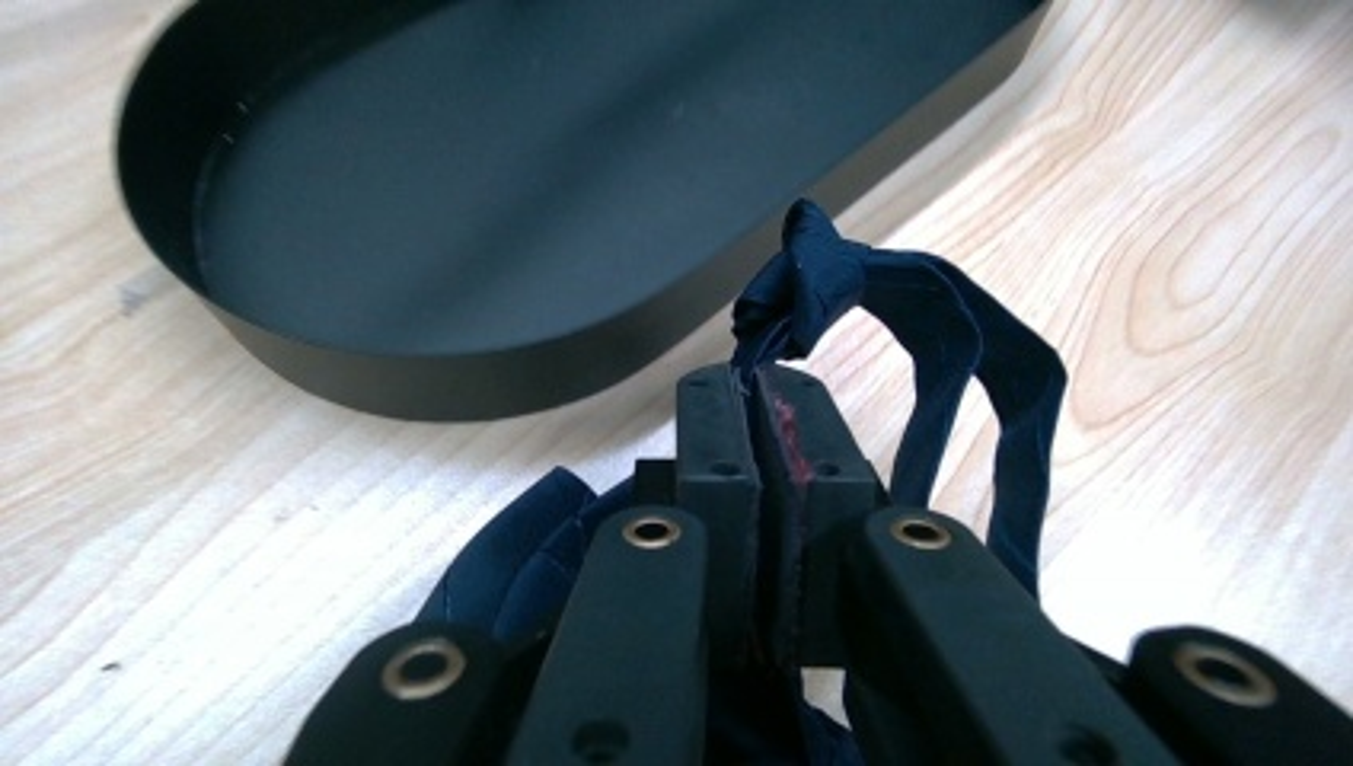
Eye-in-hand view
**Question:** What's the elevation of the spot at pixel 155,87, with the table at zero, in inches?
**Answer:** Roughly 1in

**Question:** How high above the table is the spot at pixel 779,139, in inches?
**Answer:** Roughly 0in

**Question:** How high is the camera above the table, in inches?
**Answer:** Roughly 6in

